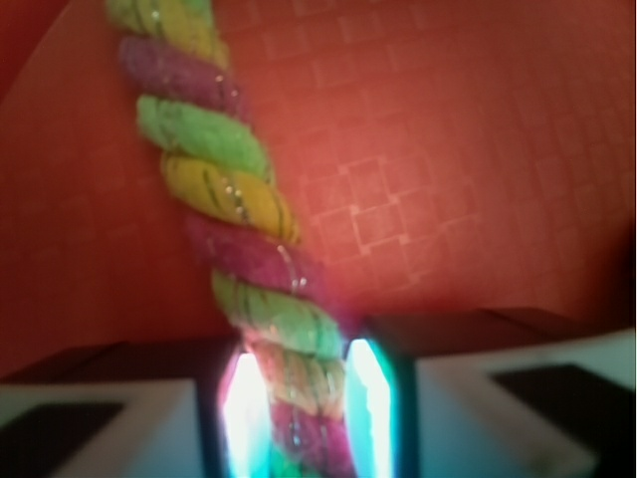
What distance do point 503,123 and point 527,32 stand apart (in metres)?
0.025

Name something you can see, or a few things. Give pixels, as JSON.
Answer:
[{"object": "rope", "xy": [239, 198]}]

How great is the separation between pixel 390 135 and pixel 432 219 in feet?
0.062

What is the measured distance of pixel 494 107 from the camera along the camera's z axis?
68 millimetres

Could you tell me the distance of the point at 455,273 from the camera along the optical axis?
6.7 cm

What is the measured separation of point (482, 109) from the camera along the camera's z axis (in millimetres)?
68

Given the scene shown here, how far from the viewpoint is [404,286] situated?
0.065m

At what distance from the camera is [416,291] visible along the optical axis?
0.215 ft

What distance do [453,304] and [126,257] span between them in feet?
0.211

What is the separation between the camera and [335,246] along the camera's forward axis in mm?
64

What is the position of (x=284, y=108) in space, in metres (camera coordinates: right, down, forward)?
(-0.004, -0.026, 0.063)

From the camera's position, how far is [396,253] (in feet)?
0.214

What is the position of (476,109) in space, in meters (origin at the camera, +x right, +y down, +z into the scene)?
(0.037, -0.029, 0.068)

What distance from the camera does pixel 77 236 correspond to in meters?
0.058

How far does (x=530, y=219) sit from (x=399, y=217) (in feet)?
0.100
